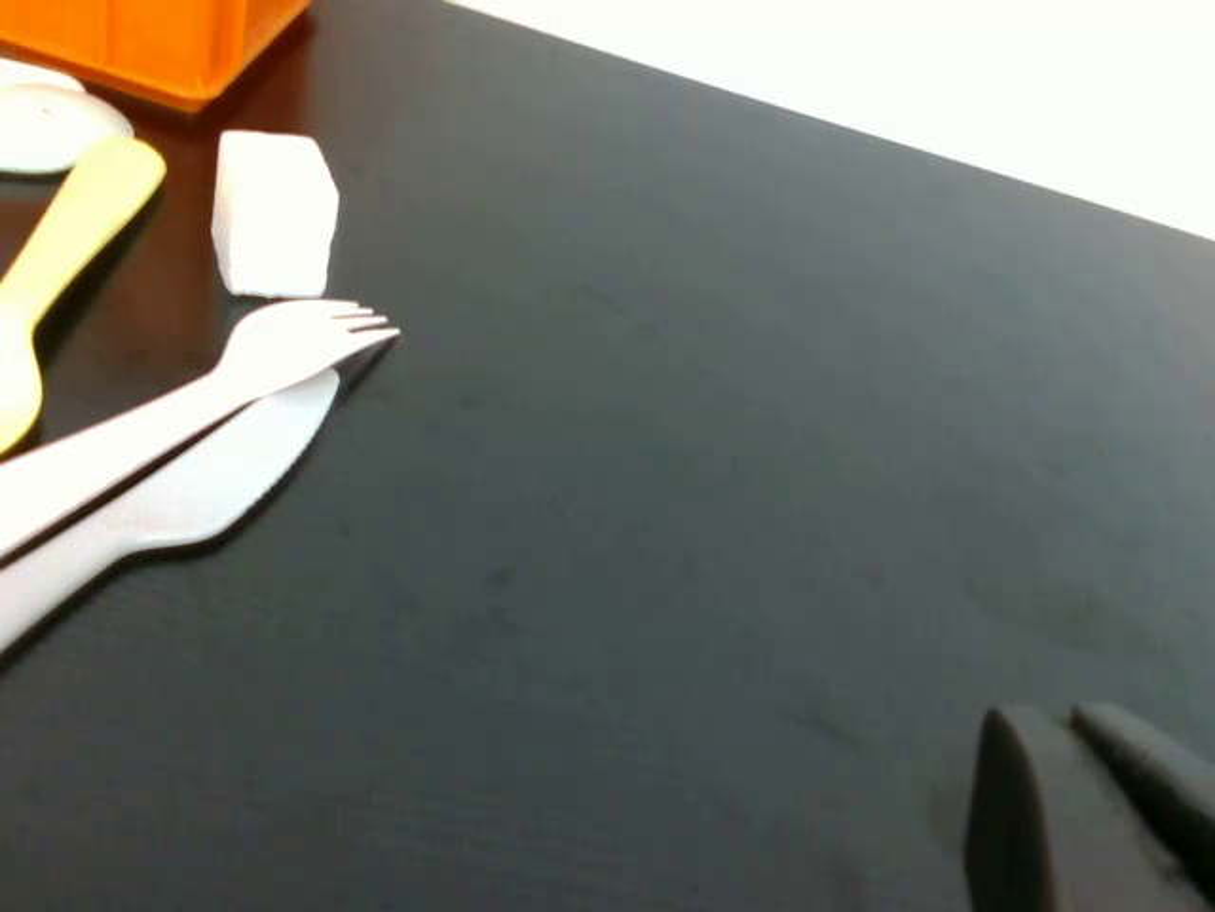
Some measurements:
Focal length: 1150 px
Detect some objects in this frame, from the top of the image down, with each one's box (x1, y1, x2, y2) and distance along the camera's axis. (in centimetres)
1. white plastic spoon: [0, 84, 133, 175], 34.2 cm
2. white foam block: [213, 131, 340, 298], 31.3 cm
3. yellow plastic spoon: [0, 137, 165, 454], 33.6 cm
4. white plastic fork: [0, 300, 399, 559], 30.3 cm
5. white plastic knife: [0, 369, 338, 652], 26.6 cm

